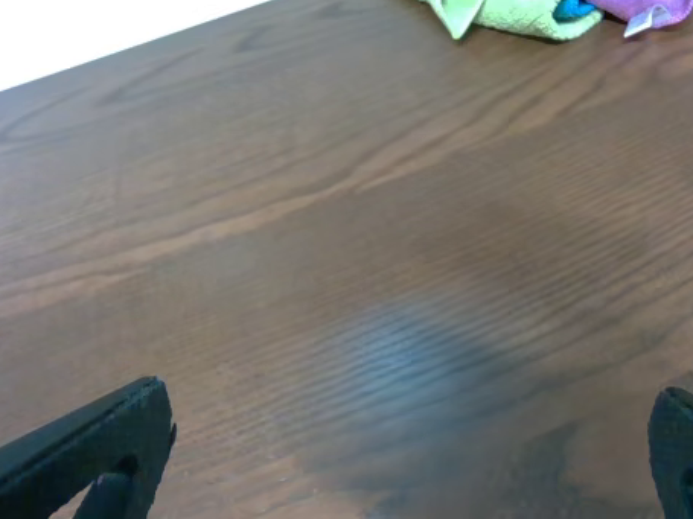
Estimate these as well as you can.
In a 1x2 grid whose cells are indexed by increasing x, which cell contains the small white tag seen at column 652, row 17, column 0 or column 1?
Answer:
column 1
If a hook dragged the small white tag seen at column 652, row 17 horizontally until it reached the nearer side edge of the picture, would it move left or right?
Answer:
right
